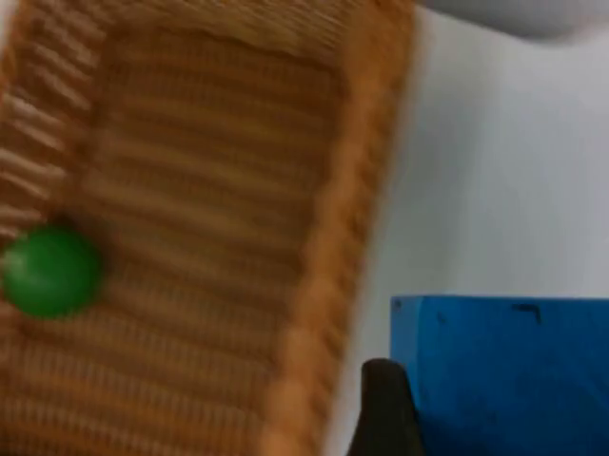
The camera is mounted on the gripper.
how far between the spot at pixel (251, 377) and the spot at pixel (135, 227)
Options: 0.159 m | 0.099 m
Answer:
0.099 m
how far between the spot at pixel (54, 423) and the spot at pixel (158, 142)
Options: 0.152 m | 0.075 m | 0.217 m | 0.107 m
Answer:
0.152 m
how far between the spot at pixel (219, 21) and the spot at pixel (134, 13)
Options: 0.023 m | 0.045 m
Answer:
0.045 m
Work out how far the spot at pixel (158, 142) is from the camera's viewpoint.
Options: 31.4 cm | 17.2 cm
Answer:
31.4 cm
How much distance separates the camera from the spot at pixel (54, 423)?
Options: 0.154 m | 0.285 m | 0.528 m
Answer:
0.285 m
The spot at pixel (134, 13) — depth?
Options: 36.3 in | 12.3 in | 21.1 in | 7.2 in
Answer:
12.3 in
